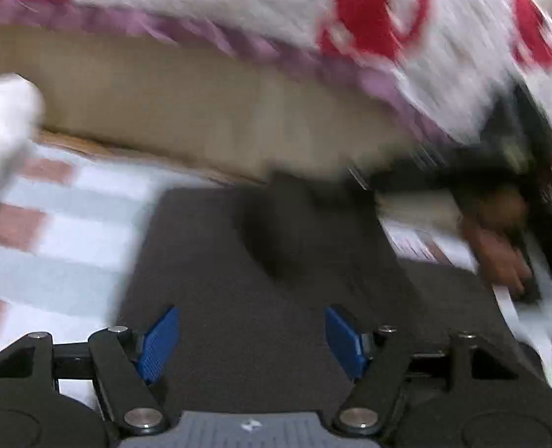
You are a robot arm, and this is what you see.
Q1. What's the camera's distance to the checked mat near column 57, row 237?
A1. 0.287 meters

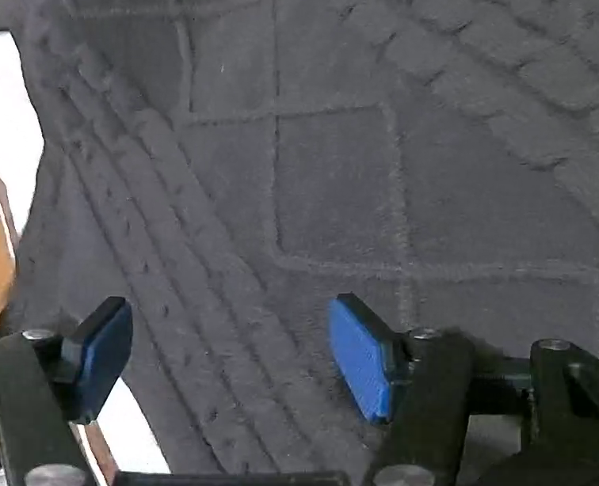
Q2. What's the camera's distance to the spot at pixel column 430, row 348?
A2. 0.095 meters

